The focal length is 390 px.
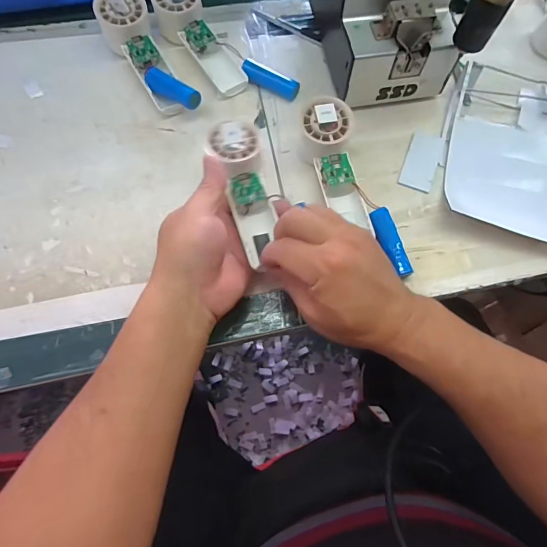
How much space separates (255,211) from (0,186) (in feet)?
0.901

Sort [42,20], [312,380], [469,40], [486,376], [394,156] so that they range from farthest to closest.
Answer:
1. [312,380]
2. [42,20]
3. [394,156]
4. [469,40]
5. [486,376]

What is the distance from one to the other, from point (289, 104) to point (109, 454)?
38.9cm

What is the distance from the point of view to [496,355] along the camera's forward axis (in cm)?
28.2

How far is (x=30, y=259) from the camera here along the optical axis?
0.397m

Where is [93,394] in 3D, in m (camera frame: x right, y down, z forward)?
(-0.121, 0.080, 0.280)

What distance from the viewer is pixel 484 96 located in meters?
0.452

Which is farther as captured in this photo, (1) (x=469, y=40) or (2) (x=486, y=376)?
(1) (x=469, y=40)

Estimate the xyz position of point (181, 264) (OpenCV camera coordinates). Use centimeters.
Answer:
(-7.0, -0.9, 30.4)

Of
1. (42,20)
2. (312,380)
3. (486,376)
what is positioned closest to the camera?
(486,376)

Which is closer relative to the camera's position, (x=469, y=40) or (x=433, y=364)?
(x=433, y=364)

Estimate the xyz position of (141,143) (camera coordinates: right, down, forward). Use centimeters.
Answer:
(-14.8, -14.9, 44.0)

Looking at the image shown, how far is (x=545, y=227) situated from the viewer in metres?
0.392

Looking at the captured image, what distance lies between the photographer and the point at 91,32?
1.607ft

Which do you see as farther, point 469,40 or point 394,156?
point 394,156

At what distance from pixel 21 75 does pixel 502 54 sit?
1.990 feet

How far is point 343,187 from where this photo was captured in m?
0.393

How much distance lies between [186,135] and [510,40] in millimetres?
449

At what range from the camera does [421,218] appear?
407mm

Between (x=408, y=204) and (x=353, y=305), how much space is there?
0.184 meters

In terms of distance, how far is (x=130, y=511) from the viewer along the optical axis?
0.864ft

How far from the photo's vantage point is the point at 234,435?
39.62 inches

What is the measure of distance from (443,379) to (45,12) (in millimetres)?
631
